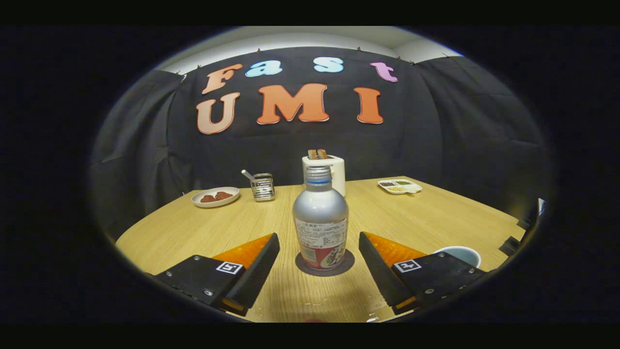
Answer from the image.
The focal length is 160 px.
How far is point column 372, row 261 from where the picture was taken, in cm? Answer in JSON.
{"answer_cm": 10.2}
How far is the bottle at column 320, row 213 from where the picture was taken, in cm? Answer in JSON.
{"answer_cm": 16.3}
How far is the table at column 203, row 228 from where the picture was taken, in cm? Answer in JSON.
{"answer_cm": 31.7}
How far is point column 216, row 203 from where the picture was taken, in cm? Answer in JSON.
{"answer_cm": 44.7}
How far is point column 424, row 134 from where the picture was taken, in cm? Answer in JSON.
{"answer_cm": 75.2}
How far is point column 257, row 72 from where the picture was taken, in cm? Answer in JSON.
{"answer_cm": 62.7}
